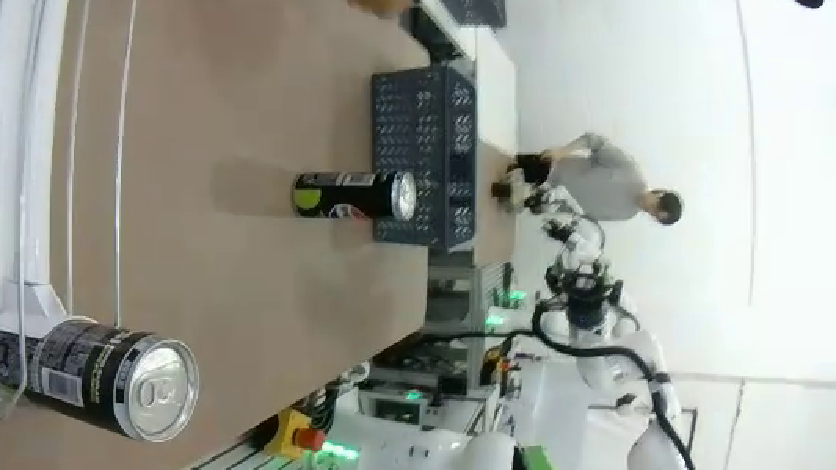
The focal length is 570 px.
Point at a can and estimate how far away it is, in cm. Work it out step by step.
Pixel: (322, 193)
Edges: (294, 196), (416, 196)
Apparent span = 416 - 294 = 122 px
True span ~ 14.7 cm
Distance = focal length * true span / apparent span = 570 * 14.7 / 122 = 68.7 cm
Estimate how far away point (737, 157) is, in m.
3.534
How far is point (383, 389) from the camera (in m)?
3.176
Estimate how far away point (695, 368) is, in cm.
376.6
